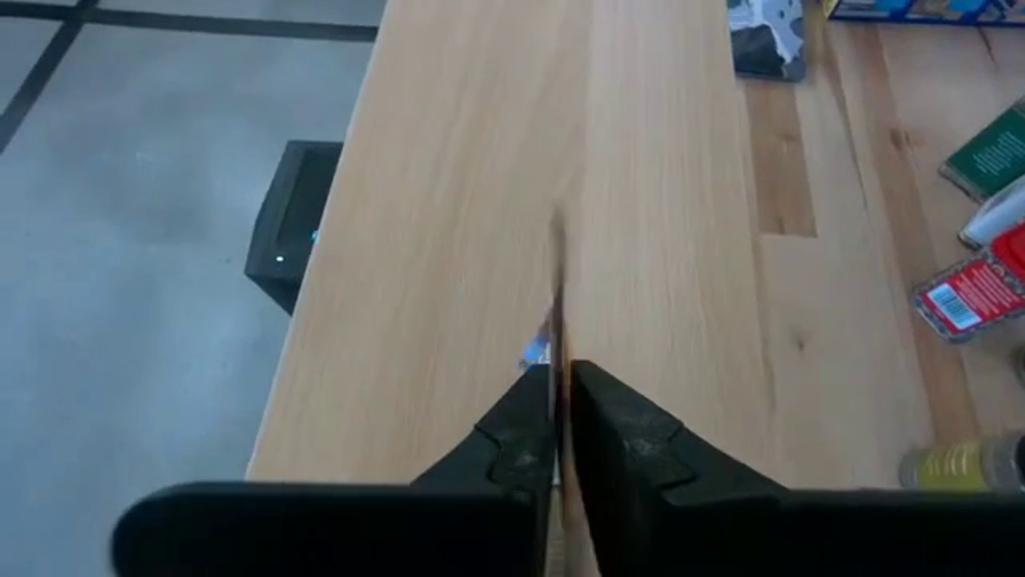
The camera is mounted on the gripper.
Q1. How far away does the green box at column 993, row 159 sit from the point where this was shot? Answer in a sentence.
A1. Relative to the camera, the green box at column 993, row 159 sits at a depth of 38.2 centimeters.

